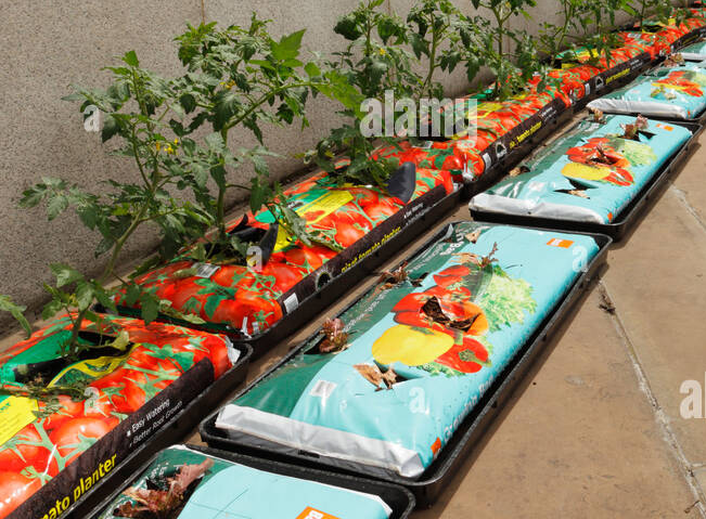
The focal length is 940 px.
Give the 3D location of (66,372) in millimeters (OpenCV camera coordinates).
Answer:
(-859, 334, 2942)

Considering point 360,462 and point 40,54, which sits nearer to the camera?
point 360,462

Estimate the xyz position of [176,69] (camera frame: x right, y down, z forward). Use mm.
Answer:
(-801, -866, 4258)

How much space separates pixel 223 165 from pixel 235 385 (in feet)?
2.49

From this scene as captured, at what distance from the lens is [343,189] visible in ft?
14.4

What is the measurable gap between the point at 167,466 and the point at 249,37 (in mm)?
1714

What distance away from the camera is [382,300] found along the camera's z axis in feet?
11.4

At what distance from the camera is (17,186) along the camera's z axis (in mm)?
3587

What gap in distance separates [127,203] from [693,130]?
3.85m

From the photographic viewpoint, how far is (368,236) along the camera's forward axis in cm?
407

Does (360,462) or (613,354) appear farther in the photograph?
(613,354)

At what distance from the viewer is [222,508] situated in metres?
2.39

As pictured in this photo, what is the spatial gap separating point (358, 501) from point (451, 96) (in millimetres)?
4501

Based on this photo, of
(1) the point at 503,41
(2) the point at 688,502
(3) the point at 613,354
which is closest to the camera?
(2) the point at 688,502

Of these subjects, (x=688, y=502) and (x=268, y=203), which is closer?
(x=688, y=502)

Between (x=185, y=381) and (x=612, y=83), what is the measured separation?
4875mm

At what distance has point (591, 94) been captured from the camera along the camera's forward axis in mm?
6588

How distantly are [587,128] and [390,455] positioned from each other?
3.42m

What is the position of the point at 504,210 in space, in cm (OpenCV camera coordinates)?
(72, -23, 436)

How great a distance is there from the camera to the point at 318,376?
2883mm

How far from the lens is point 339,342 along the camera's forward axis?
3.16 meters

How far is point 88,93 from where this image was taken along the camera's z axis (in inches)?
122

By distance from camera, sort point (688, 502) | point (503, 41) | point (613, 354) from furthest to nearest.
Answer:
1. point (503, 41)
2. point (613, 354)
3. point (688, 502)
